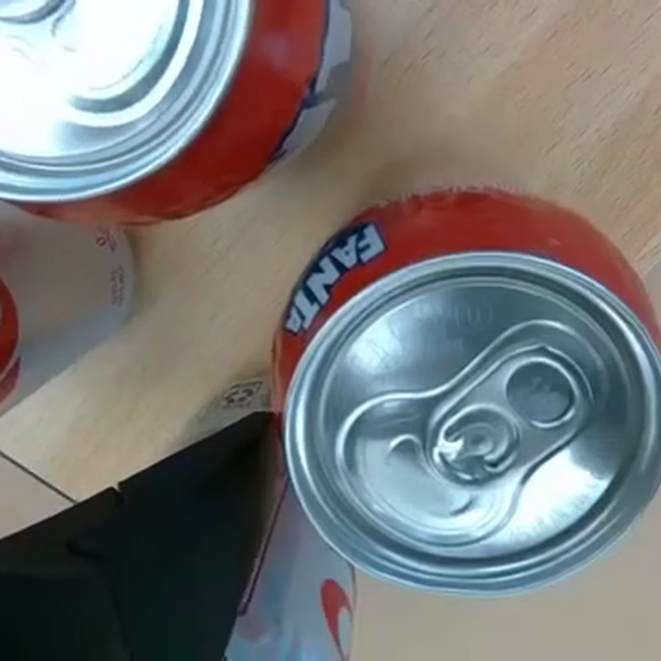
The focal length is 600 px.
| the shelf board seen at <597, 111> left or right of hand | right |
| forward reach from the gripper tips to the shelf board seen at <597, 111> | 4 inches |
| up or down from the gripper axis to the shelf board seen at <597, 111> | up |
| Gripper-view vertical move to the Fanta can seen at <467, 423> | up |
